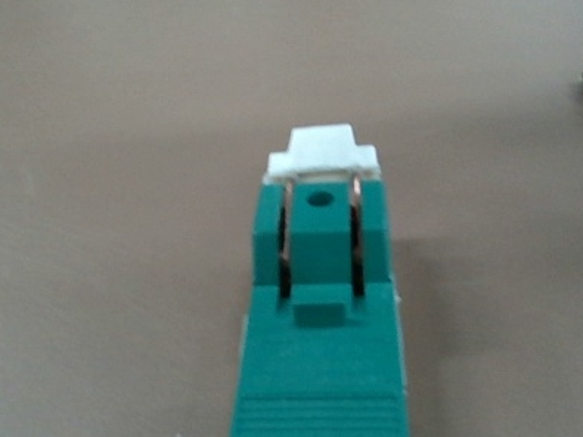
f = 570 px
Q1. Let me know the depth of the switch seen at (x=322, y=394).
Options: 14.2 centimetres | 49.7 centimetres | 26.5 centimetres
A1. 14.2 centimetres

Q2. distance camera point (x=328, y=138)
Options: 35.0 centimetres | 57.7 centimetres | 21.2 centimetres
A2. 21.2 centimetres

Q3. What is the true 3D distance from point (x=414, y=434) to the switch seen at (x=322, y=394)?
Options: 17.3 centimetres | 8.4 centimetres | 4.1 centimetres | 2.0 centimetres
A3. 4.1 centimetres

